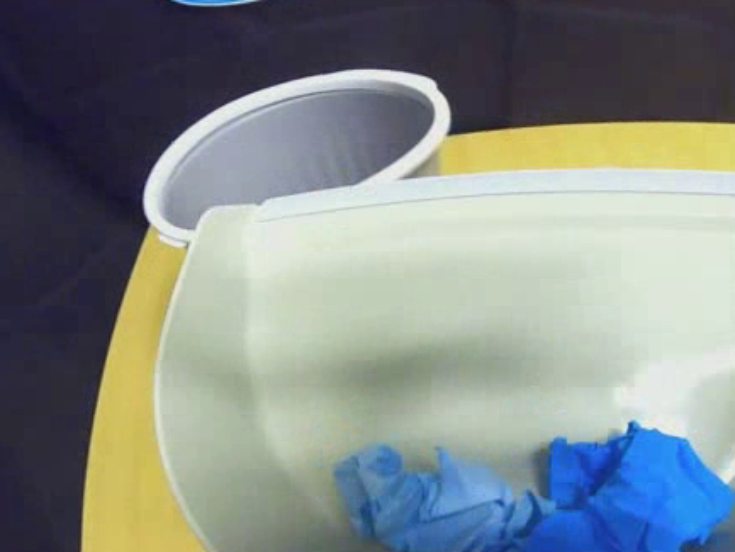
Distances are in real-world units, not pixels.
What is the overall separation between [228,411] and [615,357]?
109mm

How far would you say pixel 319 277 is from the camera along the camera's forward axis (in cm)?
16.3

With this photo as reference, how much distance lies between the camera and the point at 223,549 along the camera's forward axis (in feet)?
0.34

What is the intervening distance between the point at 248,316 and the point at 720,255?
0.14m

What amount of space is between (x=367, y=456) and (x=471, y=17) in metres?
0.41

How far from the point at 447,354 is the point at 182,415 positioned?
7.4cm

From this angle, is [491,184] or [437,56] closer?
[491,184]

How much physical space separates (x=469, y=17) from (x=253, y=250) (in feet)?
1.17

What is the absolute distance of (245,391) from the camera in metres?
0.16

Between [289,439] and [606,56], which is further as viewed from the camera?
[606,56]

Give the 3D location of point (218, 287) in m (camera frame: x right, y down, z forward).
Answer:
(-0.045, 0.002, 0.159)

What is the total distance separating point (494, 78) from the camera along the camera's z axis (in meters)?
0.46

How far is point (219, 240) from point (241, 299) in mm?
22

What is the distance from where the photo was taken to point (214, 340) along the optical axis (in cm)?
15.4

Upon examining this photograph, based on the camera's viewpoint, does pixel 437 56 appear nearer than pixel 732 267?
No

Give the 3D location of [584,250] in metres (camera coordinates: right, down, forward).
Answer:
(0.059, -0.010, 0.143)

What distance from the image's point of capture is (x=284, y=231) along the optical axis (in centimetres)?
16.7

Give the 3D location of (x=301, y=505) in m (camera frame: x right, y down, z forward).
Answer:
(-0.021, 0.068, 0.135)

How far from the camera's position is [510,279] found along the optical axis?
14.7 centimetres

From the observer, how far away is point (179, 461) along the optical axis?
4.72 inches

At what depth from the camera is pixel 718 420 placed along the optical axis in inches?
4.65
